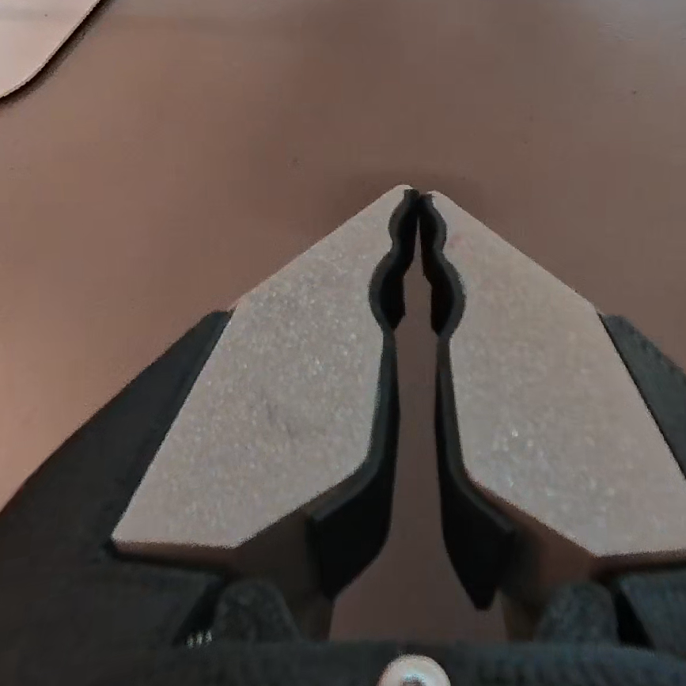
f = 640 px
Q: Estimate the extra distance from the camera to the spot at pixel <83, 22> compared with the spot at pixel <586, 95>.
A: 10.8 cm
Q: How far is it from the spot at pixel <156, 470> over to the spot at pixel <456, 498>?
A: 3.4 cm
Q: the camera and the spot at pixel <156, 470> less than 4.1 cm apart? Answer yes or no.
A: No
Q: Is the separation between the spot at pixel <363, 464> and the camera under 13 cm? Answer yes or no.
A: Yes
